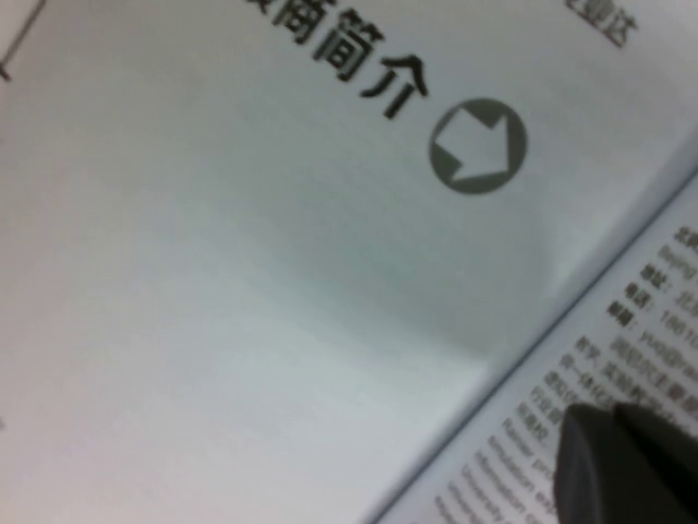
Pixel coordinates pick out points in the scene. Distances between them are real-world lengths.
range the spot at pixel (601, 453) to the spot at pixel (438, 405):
6.5 cm.
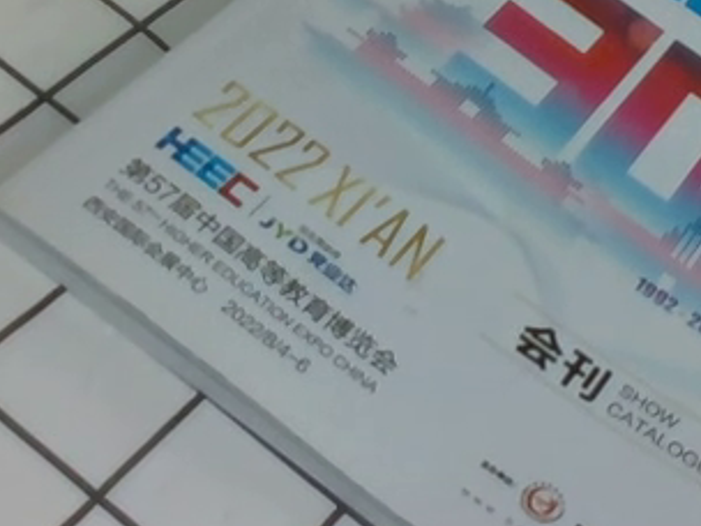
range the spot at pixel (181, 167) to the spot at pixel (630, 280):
13.7 cm.
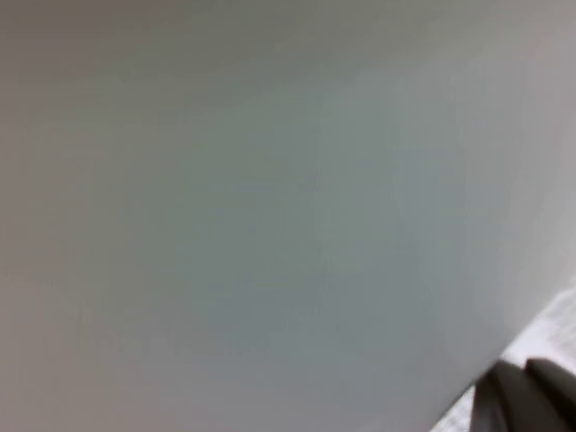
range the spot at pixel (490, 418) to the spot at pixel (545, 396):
1.1 cm.
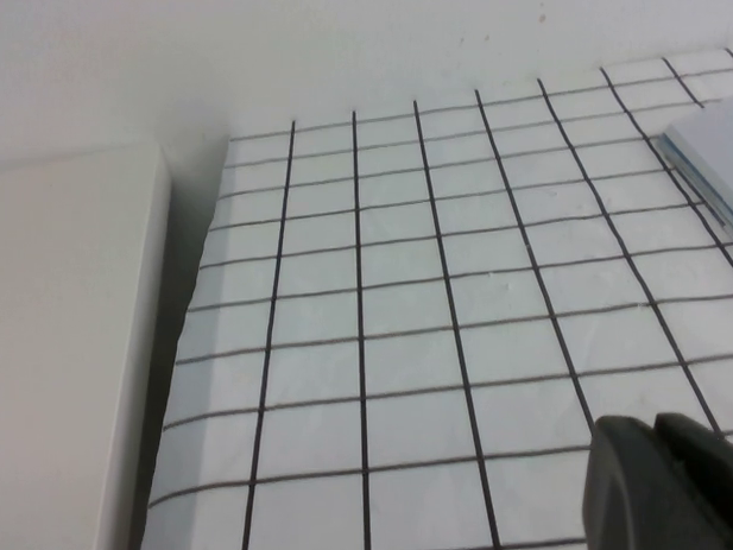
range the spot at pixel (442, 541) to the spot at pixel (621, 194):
26.5 cm.
